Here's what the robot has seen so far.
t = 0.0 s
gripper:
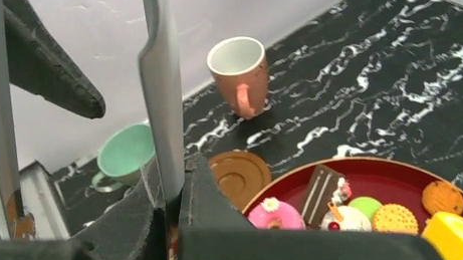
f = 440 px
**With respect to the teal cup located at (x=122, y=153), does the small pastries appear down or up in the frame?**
Down

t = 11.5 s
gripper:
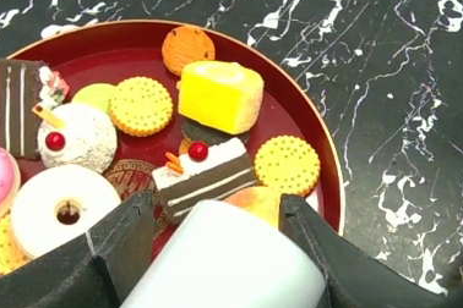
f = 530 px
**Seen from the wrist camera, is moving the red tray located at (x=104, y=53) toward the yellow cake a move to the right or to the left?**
Right

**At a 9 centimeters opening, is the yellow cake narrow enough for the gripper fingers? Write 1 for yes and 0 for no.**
1

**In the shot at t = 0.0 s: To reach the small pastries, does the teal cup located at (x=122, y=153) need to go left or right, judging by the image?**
Right

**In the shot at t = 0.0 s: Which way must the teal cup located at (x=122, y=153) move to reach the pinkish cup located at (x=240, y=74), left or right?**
Right

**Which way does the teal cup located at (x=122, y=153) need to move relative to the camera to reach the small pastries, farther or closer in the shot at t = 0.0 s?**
Closer

